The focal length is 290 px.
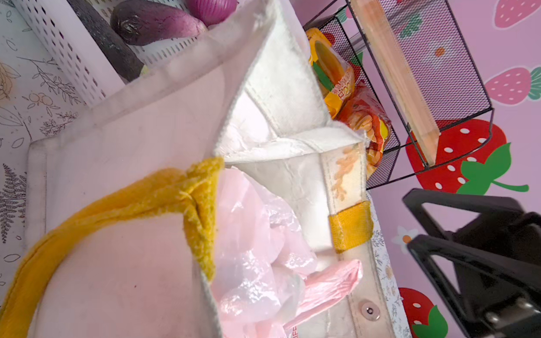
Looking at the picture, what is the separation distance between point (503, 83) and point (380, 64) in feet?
1.086

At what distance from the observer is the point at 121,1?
33.4 cm

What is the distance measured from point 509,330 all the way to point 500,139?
0.558 m

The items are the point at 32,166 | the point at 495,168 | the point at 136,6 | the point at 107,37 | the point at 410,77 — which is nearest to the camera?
the point at 32,166

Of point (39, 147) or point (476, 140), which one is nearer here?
point (39, 147)

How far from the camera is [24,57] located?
24.3cm

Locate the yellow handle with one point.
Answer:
[81,226]

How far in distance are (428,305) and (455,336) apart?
6.9cm

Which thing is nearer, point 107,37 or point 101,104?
point 101,104

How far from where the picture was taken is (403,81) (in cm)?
55.5

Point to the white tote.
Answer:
(126, 136)

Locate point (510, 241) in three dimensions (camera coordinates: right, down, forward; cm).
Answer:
(18.2, 5.5, 26.5)

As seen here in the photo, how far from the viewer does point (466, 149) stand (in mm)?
709

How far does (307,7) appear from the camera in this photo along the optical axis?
682mm

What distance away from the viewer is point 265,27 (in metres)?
0.106

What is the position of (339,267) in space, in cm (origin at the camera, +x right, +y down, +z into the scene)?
(5.4, 7.6, 24.6)

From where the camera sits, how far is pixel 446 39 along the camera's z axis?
29.51 inches

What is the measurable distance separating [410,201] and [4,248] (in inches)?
13.45

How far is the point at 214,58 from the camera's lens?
11.5cm
